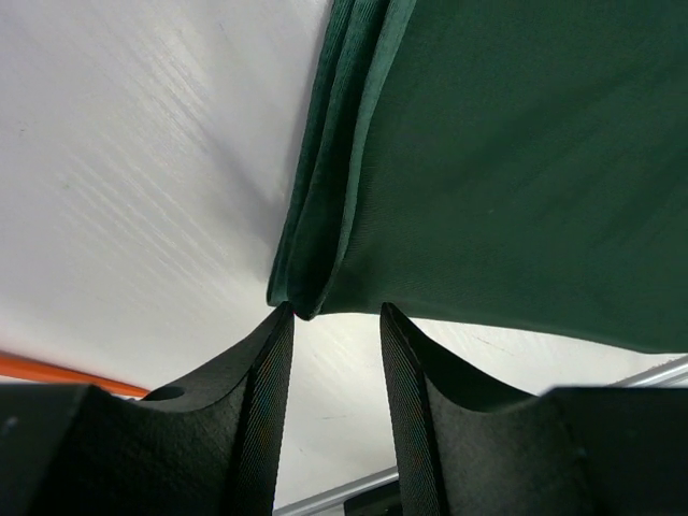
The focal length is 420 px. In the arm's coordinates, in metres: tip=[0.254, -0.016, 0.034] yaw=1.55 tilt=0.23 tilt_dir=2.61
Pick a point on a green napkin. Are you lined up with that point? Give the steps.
Green napkin: at (492, 171)
Going straight down, the gripper lands at: (330, 276)
Offset right in the image ≈ 0.059 m
Offset up in the image ≈ 0.039 m
Image right, in the arm's axes = (cos(yaw), sin(yaw)) = (cos(1.55), sin(1.55)) = (0.021, 1.000)
Image up, in the arm's axes = (-sin(yaw), cos(yaw)) = (-1.000, 0.021)
Move = offset right * image right + offset up * image up = 0.059 * (0.021, 1.000) + 0.039 * (-1.000, 0.021) = (-0.038, 0.060) m
Target = tip + move = (0.254, -0.016) + (-0.038, 0.060) = (0.216, 0.044) m
Length of the move = sqrt((-0.038)^2 + 0.060^2) = 0.071 m
Lined up (within 0.02 m)? 0.071 >= 0.02, so no
